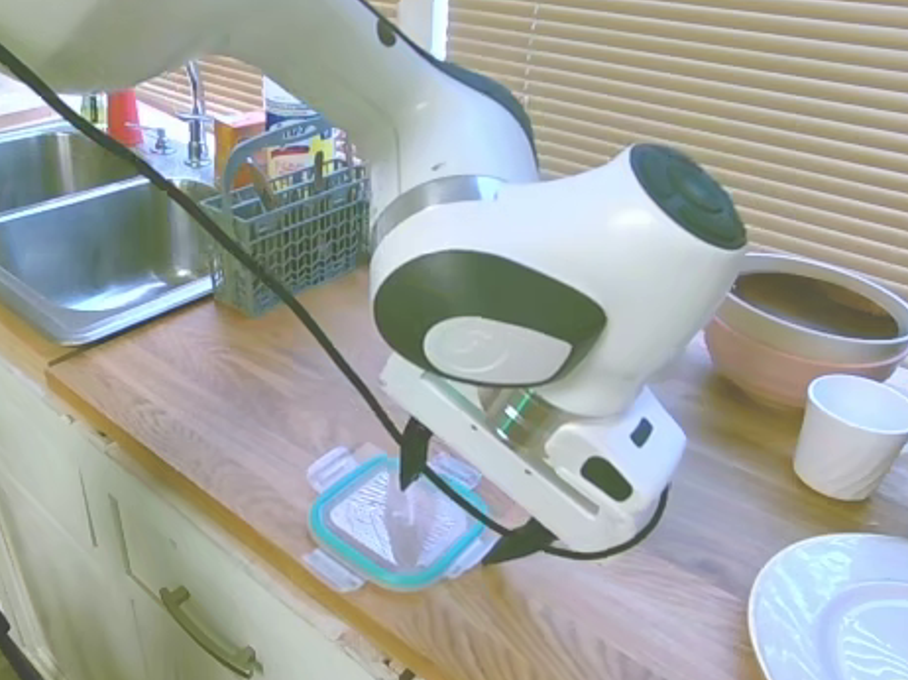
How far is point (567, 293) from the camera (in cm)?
34.7
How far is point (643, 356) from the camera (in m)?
0.381
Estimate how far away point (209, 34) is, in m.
0.292
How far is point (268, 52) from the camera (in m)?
0.372
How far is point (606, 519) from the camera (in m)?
0.468
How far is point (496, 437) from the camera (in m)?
0.499
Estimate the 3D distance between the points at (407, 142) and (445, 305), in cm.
10.6
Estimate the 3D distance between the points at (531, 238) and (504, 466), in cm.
21.2
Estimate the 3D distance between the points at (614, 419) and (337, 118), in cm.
22.7
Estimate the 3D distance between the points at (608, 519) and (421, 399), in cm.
14.2
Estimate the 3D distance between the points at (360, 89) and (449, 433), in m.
0.244
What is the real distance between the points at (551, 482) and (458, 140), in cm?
22.9
